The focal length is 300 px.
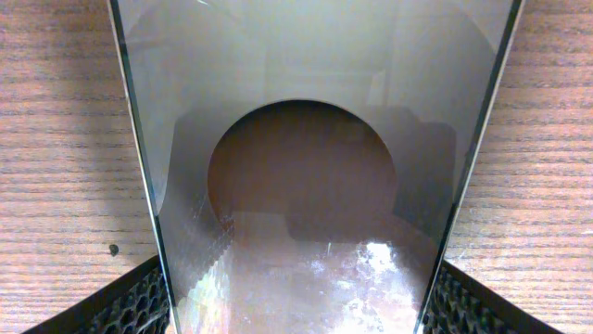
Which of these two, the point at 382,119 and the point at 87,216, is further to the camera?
the point at 87,216

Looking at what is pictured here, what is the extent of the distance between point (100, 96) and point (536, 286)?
0.458 feet

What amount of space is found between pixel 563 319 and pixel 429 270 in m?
0.067

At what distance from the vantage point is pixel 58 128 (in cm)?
7.6

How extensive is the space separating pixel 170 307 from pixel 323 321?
47 millimetres

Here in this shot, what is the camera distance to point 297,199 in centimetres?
7.2

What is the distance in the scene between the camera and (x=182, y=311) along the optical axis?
0.091 meters

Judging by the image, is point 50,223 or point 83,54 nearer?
point 83,54

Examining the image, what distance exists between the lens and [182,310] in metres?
0.091

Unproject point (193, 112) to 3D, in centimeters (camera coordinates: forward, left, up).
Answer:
(6.4, 2.2, 1.2)

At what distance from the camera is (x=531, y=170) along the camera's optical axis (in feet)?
0.261

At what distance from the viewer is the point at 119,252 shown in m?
0.093

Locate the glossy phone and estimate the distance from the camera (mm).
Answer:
[296,139], 65 mm

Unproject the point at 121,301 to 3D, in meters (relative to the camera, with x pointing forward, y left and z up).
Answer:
(0.067, 0.040, -0.030)

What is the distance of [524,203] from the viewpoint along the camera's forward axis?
0.084 metres

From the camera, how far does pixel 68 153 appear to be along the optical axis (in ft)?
0.259
